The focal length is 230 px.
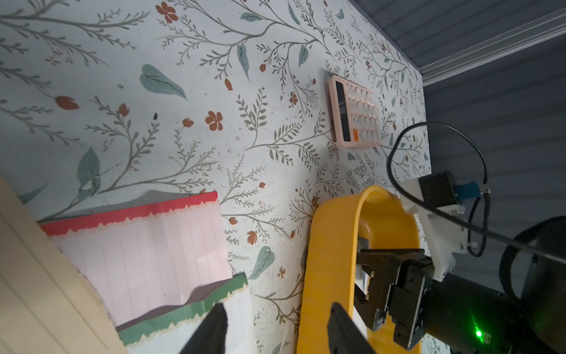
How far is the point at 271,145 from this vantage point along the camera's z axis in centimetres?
23.2

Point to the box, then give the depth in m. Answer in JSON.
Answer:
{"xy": [332, 249], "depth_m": 0.212}

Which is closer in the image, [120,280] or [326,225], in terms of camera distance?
[120,280]

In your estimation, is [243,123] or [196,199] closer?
[196,199]

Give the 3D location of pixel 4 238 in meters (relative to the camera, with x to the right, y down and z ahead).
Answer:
(-0.127, 0.026, 0.100)

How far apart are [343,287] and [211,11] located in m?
0.25

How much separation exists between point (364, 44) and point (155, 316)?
45.6cm

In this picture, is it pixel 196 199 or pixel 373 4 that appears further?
pixel 373 4

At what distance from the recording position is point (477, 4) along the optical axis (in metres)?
0.47

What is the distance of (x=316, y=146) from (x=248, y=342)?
20.2 centimetres

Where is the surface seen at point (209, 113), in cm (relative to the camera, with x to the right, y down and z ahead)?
(-6.1, -4.8, 18.9)

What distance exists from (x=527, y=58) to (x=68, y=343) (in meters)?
0.87

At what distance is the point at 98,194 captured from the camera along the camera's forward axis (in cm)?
13.2

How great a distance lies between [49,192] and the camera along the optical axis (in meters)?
0.12

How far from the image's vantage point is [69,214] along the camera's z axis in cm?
12.3

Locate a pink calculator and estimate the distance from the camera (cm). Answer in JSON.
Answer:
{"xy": [354, 110], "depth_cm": 32.4}

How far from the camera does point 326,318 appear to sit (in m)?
0.20

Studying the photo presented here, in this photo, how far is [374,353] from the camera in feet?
0.22

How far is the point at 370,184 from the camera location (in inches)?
14.54
